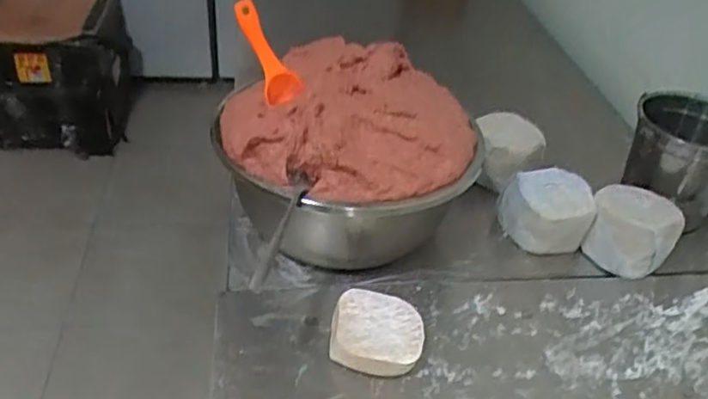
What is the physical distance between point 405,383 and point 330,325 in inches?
3.59

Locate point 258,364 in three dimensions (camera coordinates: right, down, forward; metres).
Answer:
(-0.088, 0.152, 0.605)

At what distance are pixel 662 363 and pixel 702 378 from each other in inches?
1.48

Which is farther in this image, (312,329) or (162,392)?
(162,392)

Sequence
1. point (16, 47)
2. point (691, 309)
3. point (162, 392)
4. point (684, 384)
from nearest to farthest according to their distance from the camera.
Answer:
point (684, 384), point (691, 309), point (162, 392), point (16, 47)

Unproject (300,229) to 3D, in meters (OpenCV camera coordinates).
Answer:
(-0.054, 0.030, 0.657)

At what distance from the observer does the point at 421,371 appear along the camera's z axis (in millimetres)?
609

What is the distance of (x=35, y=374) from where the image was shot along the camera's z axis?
167.9 cm

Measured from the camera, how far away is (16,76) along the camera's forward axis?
2152mm

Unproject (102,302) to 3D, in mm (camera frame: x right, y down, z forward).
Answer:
(-707, 289, 1846)

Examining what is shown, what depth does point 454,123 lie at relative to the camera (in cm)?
63.6

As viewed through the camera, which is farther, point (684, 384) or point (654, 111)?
point (654, 111)

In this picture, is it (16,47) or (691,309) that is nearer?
(691,309)

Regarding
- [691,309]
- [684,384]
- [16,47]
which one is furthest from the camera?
[16,47]

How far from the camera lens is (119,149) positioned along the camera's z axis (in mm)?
2043

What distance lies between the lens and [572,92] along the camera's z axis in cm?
147.5

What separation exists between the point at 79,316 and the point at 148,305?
0.605 feet

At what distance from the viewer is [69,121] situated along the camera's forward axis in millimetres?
2086

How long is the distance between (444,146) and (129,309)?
1455 mm

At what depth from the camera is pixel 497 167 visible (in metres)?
0.81

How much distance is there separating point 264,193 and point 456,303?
0.22 metres

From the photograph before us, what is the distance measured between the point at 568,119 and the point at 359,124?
101.2 cm

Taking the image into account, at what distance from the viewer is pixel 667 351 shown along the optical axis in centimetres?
64.7
